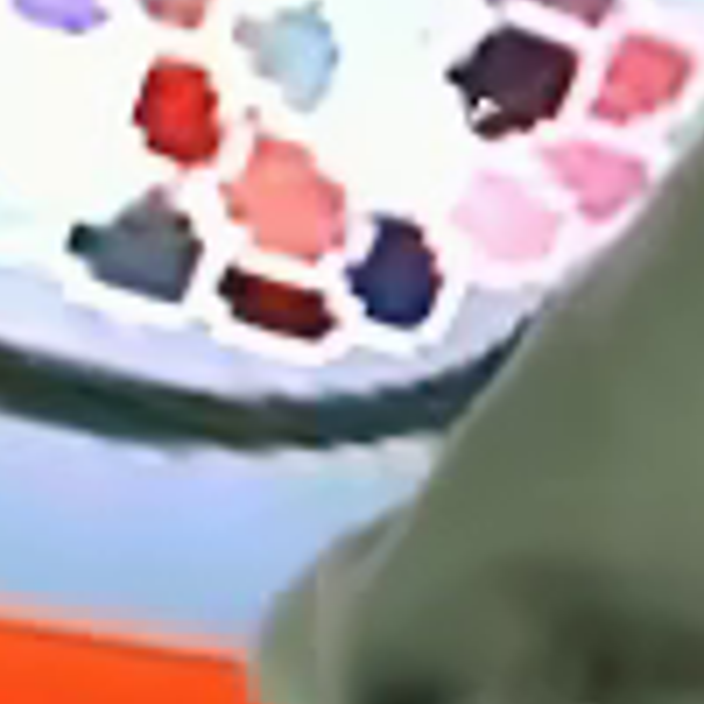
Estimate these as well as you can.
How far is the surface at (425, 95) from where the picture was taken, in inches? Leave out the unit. 7.3
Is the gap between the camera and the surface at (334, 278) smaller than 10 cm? No.
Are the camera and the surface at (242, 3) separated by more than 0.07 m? Yes.
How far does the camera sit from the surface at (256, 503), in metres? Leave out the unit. 0.204
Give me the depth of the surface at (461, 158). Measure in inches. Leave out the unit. 7.5
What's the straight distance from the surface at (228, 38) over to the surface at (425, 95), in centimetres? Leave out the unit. 2.3
